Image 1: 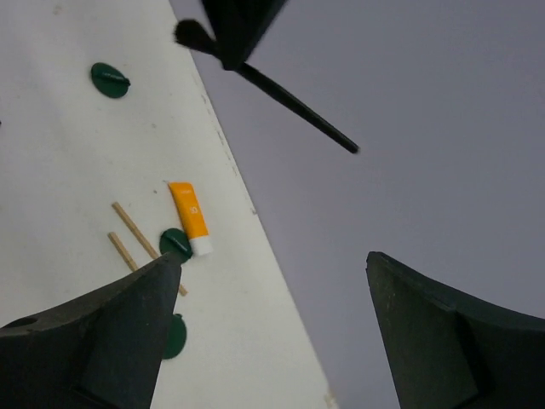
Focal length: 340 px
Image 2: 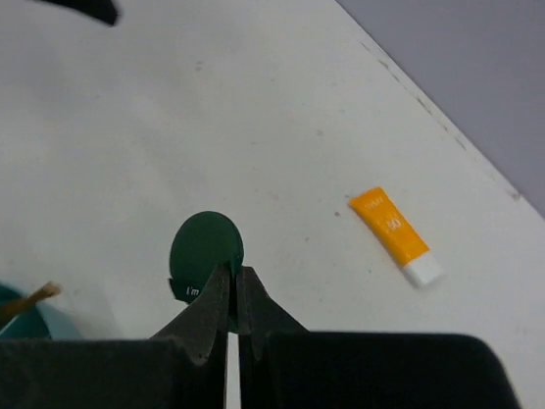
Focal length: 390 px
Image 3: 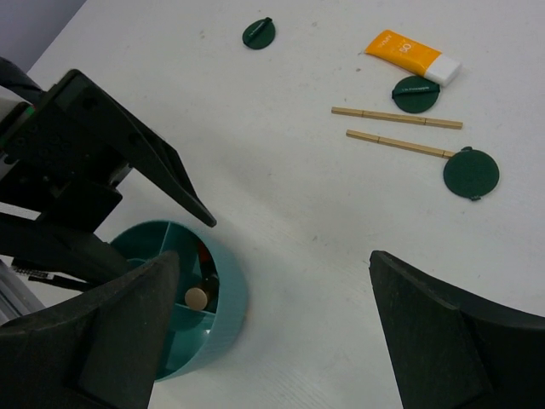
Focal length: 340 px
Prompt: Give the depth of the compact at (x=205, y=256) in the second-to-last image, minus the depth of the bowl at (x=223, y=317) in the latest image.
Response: -15.3 centimeters

